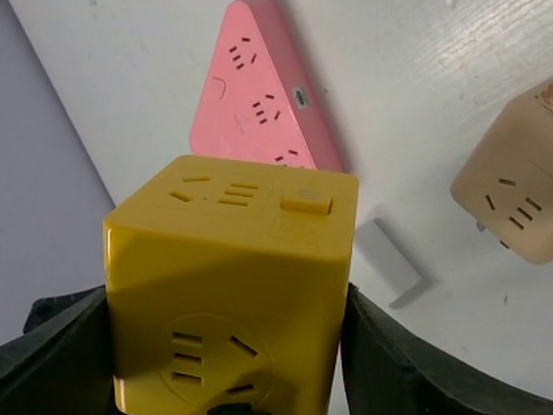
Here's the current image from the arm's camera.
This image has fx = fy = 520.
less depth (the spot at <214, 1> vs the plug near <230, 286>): The plug near <230, 286>.
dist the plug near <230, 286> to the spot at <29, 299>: 67.6 cm.
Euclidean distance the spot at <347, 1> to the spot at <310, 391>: 26.8 cm.
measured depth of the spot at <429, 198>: 33.7 cm.
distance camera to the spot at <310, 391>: 12.4 cm.
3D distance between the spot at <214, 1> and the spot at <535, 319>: 32.6 cm.
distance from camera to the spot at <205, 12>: 43.5 cm.
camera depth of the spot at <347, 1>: 32.8 cm.
